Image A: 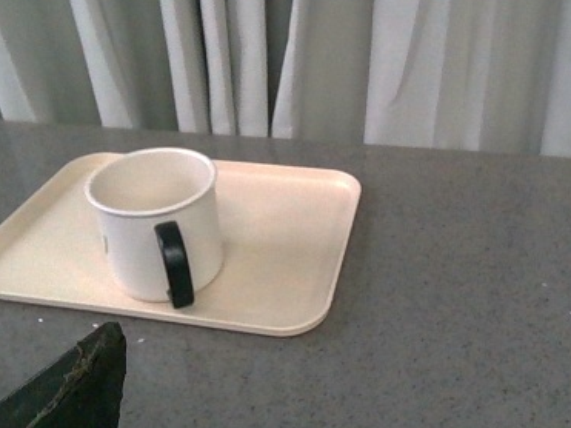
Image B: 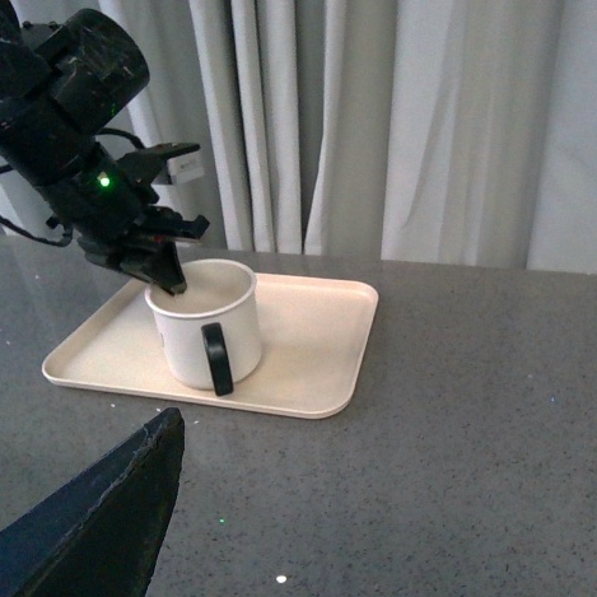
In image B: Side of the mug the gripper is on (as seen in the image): right
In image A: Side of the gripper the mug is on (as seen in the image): left
